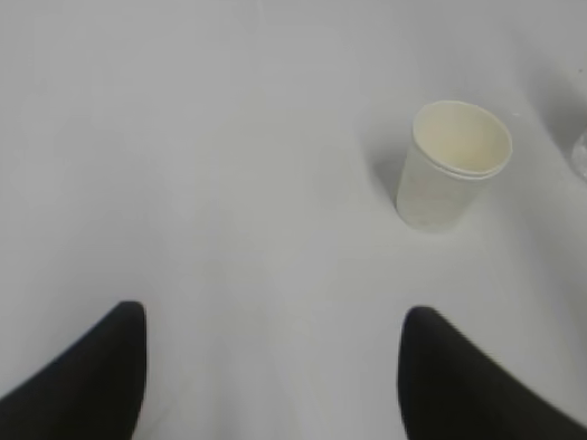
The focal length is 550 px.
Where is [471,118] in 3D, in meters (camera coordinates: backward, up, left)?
(-0.404, 0.074, -0.129)

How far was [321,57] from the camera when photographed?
1.871 ft

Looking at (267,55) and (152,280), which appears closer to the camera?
(152,280)

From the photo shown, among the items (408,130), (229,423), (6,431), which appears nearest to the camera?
(6,431)

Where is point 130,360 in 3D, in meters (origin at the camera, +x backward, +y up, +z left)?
(-0.106, -0.027, 0.031)

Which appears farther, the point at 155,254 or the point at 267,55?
the point at 267,55

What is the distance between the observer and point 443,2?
25.62 inches

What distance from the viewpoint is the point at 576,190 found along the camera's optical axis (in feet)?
1.580

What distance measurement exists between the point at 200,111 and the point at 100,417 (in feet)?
1.438

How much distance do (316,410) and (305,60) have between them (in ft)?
1.163

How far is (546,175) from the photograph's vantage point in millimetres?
490

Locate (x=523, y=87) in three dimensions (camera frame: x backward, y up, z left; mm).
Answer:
(-563, 134, -232)

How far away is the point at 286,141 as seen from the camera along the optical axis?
1.609 ft

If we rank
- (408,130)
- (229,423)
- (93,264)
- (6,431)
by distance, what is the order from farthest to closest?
(408,130), (93,264), (229,423), (6,431)

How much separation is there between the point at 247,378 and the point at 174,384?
0.150ft

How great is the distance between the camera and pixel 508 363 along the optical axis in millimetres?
380

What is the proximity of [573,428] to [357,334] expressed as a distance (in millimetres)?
307

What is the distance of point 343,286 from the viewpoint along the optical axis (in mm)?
405

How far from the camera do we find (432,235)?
440 millimetres

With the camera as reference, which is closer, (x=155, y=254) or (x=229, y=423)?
(x=229, y=423)

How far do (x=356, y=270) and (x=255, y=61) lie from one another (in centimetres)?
26.0

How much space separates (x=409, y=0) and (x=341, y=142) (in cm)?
26.3

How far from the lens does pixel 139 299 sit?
384 millimetres
